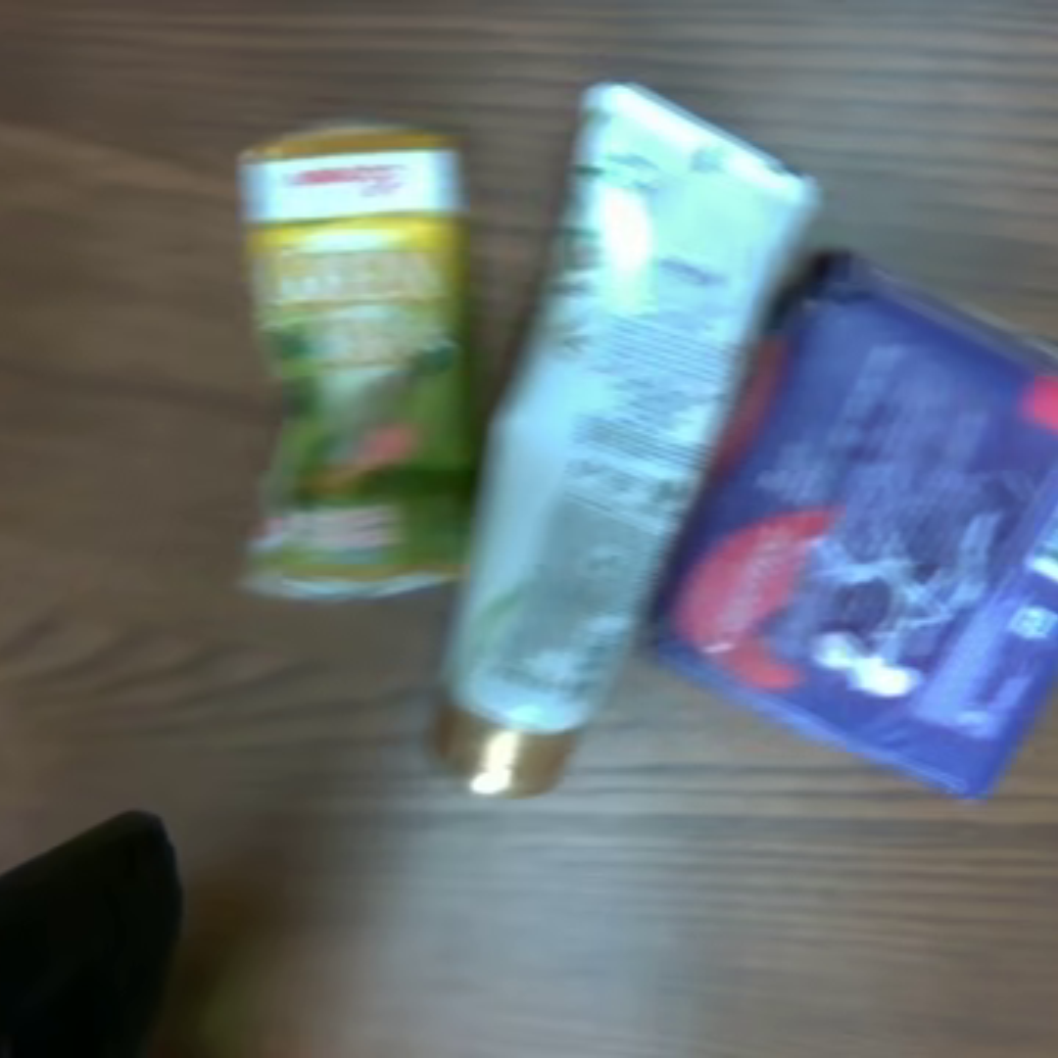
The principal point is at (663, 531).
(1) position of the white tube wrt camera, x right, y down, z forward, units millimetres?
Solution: (8, -92, 270)
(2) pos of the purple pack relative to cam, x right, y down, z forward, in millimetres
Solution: (78, -16, 262)
